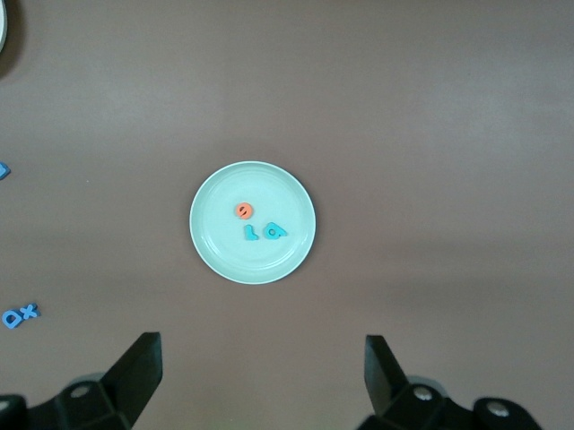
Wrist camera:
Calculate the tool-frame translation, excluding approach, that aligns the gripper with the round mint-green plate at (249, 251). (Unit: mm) left: 50, then down: 45
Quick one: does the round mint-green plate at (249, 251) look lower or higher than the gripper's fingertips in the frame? higher
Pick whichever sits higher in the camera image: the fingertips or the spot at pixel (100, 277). the spot at pixel (100, 277)
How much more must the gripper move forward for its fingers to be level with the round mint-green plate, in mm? 406
